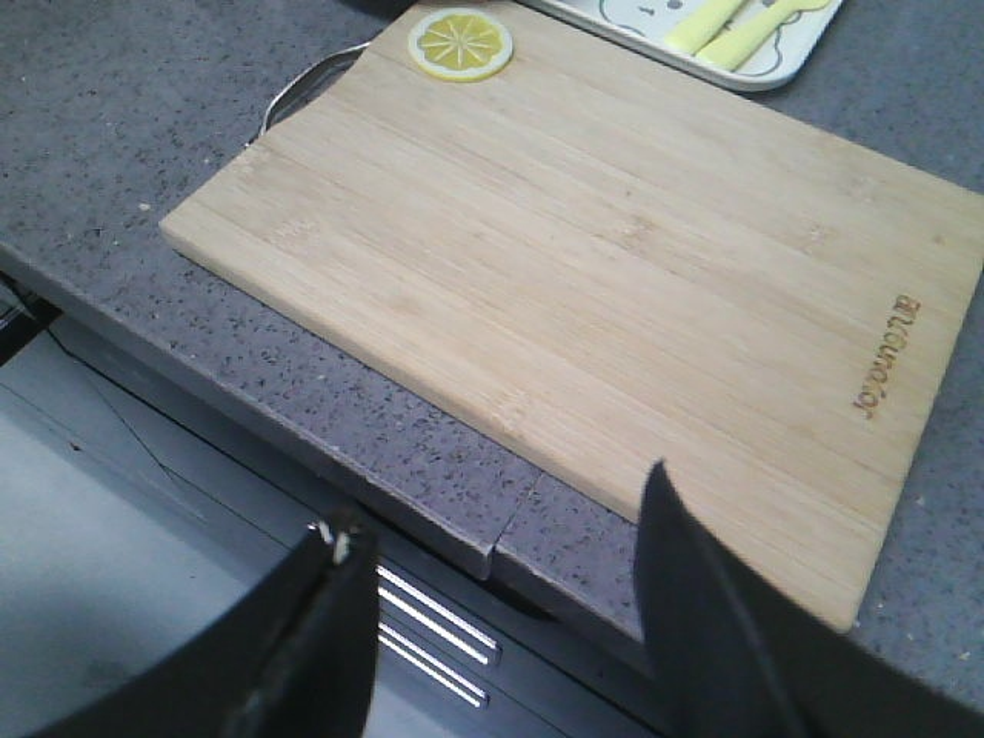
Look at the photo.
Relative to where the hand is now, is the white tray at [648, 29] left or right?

right

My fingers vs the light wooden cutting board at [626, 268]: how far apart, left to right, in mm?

right: 59

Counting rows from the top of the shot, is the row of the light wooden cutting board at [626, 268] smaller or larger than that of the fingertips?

smaller

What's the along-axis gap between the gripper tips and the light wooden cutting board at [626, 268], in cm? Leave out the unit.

24.0

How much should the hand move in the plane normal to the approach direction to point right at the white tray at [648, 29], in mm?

right: 90, up: 91

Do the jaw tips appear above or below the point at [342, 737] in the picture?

above

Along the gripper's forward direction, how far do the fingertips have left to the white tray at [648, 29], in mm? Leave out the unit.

399

